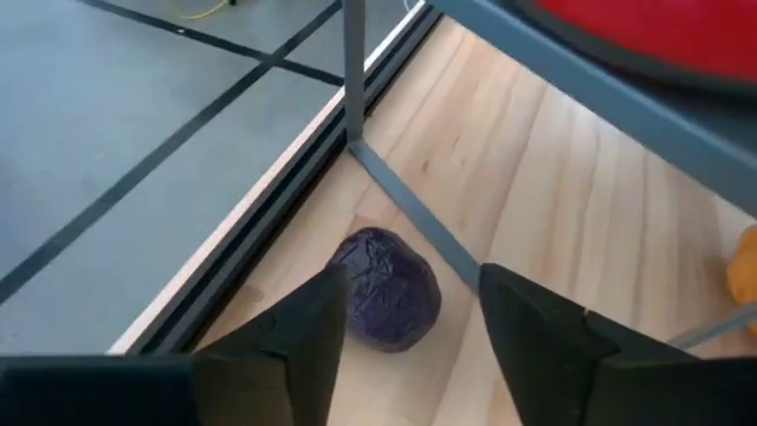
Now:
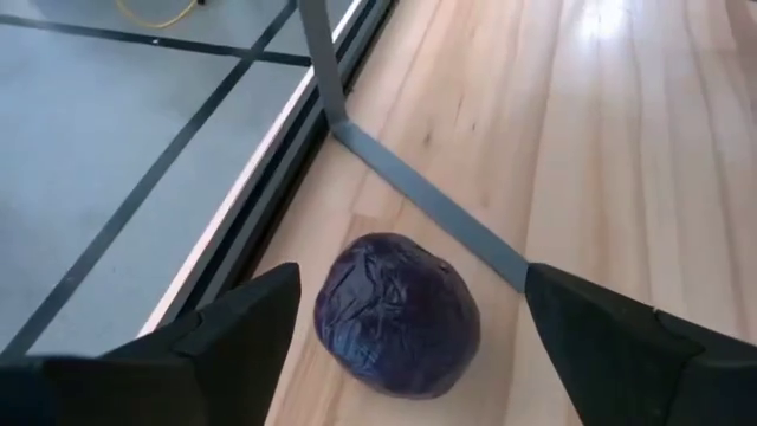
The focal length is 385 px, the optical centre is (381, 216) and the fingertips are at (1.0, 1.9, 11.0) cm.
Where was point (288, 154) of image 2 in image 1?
[311, 160]
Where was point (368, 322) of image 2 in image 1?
[362, 283]
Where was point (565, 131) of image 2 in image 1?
[533, 180]
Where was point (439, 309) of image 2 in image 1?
[413, 283]
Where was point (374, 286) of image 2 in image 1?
[370, 260]
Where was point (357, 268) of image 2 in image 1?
[360, 246]
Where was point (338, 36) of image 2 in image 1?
[369, 66]
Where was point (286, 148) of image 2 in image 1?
[310, 156]
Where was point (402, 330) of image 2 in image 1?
[386, 293]
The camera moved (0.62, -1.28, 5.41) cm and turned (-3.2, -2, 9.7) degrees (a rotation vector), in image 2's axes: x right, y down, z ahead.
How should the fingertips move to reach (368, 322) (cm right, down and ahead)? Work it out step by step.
Same point in image 1: (362, 283)
Lens distortion: small
Without the rotation = (362, 283) rotated by (3.2, 2, -9.7) degrees = (385, 262)
Shift in y = 262 − 322 = -60 px
Pixels from centre = 262 − 216 = 46 px
Depth = (focal length × move down − pixels from centre × move ahead) ÷ shift = (385 × (-1.28) − 46 × 5.41) ÷ (-60) = (-492.8 − 248.86) ÷ (-60) = -741.66 ÷ (-60) = 12.4 cm
Right of the camera = (x − centre x) × depth ÷ focal length = (368 − 381) × 12.4 ÷ 385 = -0.4 cm
Down from the camera = (y − centre y) × depth ÷ focal length = (322 − 216) × 12.4 ÷ 385 = 3.4 cm
From the fingertips = (right, down, depth) − fingertips = (-0.4, 3.4, 12.4) − (1.0, 1.9, 11.0) = (-1.4, 1.5, 1.4) cm
Between the fingers? no
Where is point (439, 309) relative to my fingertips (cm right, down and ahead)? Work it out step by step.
Same point in image 1: (413, 283)
Lens distortion: small
Without the rotation = (413, 283) rotated by (3.2, 2, -9.7) degrees = (435, 254)
Shift in y = 254 − 309 = -55 px
Pixels from centre = 254 − 216 = 38 px
Depth = (focal length × move down − pixels from centre × move ahead) ÷ shift = (385 × (-1.28) − 38 × 5.41) ÷ (-55) = (-492.8 − 205.58) ÷ (-55) = -698.38 ÷ (-55) = 12.7 cm
Right of the camera = (x − centre x) × depth ÷ focal length = (439 − 381) × 12.7 ÷ 385 = 1.9 cm
Down from the camera = (y − centre y) × depth ÷ focal length = (309 − 216) × 12.7 ÷ 385 = 3.1 cm
From the fingertips = (right, down, depth) − fingertips = (1.9, 3.1, 12.7) − (1.0, 1.9, 11.0) = (0.9, 1.2, 1.7) cm
Between the fingers? maybe
